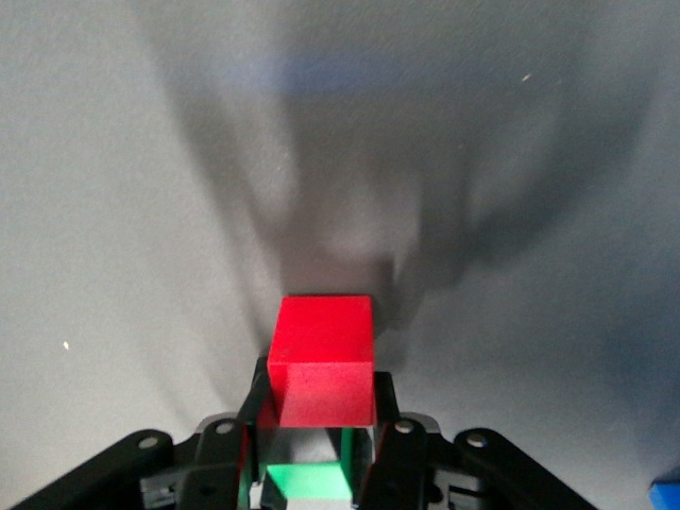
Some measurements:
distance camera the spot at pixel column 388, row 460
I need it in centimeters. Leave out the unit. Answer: 9.6
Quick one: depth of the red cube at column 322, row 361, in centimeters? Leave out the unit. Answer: 13.9
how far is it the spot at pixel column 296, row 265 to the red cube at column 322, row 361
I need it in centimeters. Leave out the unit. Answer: 4.0
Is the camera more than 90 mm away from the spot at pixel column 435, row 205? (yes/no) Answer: yes
